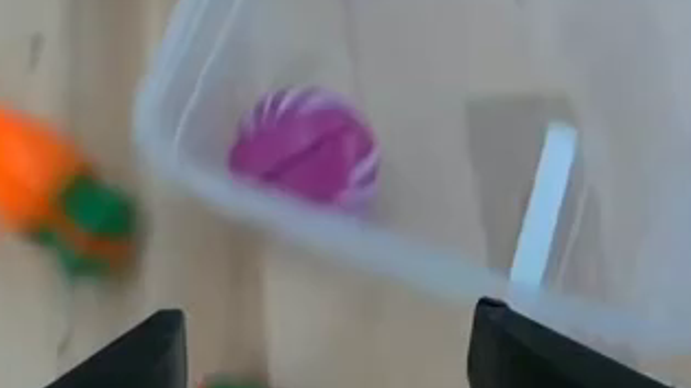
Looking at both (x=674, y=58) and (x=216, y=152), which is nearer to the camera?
(x=216, y=152)

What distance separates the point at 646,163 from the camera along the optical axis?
301 mm

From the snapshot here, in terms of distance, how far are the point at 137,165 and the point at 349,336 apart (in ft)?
0.364

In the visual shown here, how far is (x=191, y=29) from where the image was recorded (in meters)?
0.214

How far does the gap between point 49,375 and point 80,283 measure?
0.037 m

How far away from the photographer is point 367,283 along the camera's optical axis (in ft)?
0.906

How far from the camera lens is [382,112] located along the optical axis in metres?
0.301

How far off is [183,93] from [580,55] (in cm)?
18.1

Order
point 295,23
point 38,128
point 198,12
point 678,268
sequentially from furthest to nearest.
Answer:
point 295,23 > point 678,268 > point 38,128 > point 198,12

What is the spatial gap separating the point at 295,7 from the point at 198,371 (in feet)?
0.533

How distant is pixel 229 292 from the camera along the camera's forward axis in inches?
10.70

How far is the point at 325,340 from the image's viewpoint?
268 millimetres

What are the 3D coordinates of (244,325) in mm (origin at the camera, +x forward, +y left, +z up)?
(268, 39, -50)

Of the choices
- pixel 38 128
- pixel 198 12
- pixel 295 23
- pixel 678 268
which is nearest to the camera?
pixel 198 12

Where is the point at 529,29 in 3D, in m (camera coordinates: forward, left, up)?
(0.319, -0.078, 0.070)

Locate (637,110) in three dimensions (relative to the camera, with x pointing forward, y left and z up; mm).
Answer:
(309, -118, 34)

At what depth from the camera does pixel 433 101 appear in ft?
0.999

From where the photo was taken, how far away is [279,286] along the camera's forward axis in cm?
27.4

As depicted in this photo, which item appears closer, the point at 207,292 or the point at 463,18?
the point at 207,292

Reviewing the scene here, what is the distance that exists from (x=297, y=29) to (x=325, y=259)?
0.104m

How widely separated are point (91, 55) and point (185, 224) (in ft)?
0.296

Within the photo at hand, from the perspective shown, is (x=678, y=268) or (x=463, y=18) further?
(x=463, y=18)

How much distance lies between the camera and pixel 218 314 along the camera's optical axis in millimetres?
269
